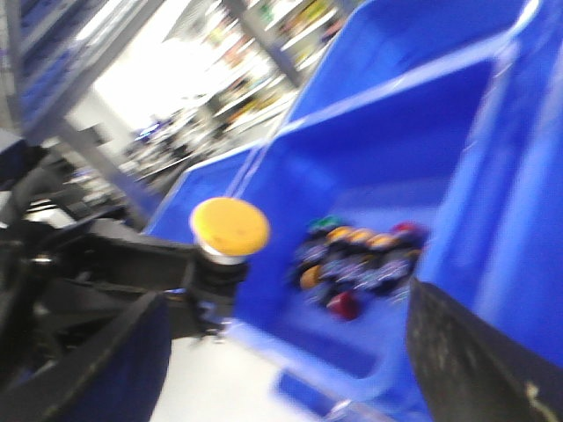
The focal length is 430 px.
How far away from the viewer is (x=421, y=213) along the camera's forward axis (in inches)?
22.84

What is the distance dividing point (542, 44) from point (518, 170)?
0.14 metres

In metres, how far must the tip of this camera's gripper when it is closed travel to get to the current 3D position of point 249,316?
0.57

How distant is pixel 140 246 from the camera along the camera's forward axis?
26.0 cm

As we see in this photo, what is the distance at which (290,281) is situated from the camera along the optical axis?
677 millimetres

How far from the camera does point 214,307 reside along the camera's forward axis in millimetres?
235

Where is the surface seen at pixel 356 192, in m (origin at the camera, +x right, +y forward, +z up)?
(0.130, 0.723, 0.015)

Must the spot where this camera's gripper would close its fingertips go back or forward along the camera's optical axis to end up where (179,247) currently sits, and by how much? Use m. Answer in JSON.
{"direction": "forward", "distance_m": 0.142}

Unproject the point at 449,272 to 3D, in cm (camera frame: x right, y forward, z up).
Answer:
(11.7, 29.7, -4.9)

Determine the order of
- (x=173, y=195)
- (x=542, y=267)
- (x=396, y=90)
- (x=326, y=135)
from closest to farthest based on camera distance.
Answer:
1. (x=542, y=267)
2. (x=396, y=90)
3. (x=326, y=135)
4. (x=173, y=195)

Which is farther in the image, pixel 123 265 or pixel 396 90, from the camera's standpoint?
pixel 396 90

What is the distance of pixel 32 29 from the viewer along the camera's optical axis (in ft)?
1.61

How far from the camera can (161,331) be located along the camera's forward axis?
108 mm

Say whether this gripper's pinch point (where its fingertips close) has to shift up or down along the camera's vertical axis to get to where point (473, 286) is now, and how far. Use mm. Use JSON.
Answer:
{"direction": "down", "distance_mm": 27}

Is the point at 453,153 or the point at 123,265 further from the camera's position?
the point at 453,153

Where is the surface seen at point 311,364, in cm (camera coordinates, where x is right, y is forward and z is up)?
(2.5, 32.4, -12.2)

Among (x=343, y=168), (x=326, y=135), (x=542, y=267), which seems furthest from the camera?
(x=343, y=168)

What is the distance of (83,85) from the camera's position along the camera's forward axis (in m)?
1.03

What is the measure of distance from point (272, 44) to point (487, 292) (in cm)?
122.1

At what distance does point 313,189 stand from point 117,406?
67.5 centimetres

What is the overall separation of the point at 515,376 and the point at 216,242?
0.15 m

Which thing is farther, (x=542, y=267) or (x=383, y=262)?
(x=383, y=262)

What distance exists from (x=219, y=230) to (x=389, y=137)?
412 millimetres

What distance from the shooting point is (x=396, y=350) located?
0.895 ft

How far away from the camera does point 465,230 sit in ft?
1.00

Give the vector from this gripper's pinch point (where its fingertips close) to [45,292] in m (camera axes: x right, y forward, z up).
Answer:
(-0.122, 0.106, -0.015)

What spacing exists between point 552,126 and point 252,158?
523mm
